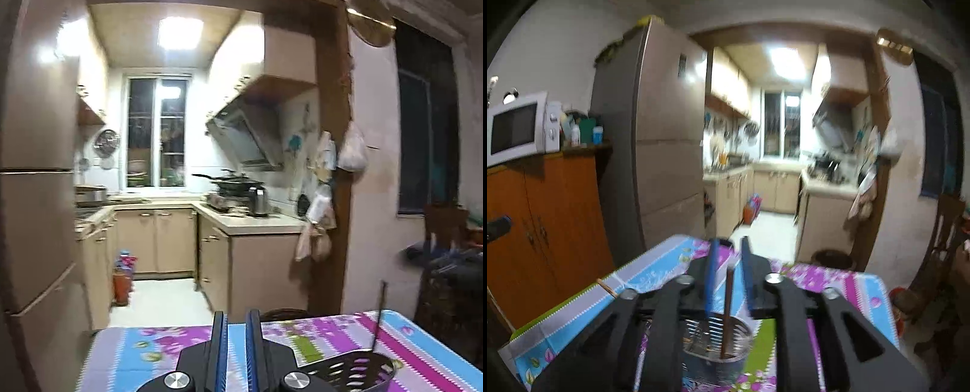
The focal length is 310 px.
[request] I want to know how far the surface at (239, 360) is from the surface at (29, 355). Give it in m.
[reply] 0.55
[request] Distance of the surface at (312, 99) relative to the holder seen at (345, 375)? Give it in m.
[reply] 1.80
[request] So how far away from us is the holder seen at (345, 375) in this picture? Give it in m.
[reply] 0.34
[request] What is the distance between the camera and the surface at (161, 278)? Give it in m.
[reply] 3.06
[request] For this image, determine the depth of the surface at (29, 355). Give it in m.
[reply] 0.59
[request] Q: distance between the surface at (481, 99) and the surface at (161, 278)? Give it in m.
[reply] 3.40
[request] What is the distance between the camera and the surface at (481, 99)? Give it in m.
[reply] 1.85
